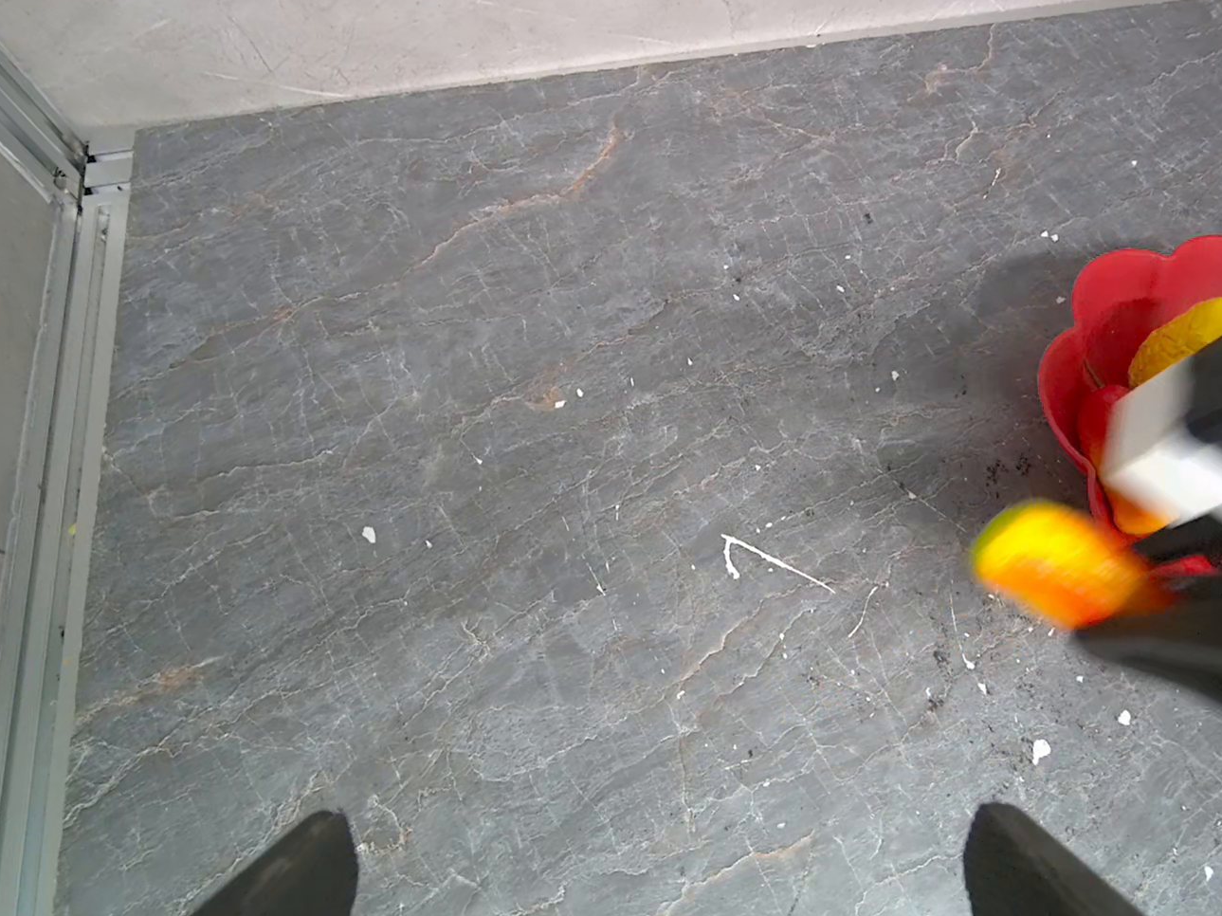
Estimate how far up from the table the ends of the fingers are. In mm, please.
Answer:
245
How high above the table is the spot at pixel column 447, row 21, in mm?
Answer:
40
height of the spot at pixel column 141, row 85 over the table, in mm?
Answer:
25
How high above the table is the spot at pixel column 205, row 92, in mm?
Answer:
16
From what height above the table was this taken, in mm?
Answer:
351
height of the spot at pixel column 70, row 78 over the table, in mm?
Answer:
35
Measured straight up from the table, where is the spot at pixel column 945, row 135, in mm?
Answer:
0
